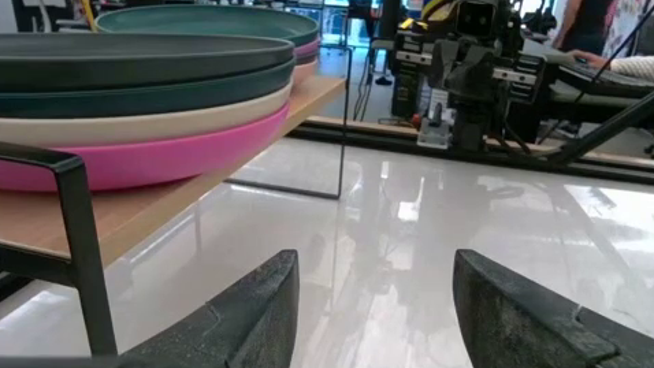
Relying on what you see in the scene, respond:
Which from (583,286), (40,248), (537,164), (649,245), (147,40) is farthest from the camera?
(537,164)

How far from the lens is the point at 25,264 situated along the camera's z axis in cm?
15.4

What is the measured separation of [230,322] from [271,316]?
0.034 feet

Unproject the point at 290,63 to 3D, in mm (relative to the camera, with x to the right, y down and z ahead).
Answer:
(-19, -64, 238)

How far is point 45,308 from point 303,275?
0.21 metres

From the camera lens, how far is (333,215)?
52.7 cm

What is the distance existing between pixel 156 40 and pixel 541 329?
294 millimetres

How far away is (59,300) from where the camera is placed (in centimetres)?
36.1

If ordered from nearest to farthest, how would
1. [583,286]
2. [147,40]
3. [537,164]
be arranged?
[147,40], [583,286], [537,164]

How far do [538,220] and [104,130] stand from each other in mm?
518

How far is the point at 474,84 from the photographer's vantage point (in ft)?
1.75

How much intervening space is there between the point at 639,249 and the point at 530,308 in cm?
52.8

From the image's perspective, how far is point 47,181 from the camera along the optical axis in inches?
6.41

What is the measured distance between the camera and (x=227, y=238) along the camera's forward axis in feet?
1.52

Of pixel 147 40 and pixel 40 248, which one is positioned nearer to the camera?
pixel 40 248

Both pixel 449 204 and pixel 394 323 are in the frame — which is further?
pixel 449 204

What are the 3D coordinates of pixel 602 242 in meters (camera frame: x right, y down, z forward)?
(0.319, 0.068, 0.499)

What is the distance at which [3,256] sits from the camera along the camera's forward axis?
15.4 centimetres

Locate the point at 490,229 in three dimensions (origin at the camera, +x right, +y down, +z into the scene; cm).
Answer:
(19.2, 5.3, 51.5)

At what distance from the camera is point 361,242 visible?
0.47 m

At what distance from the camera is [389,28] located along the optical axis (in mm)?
1134

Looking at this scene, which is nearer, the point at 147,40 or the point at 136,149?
the point at 136,149

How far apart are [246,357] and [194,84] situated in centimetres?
13.7
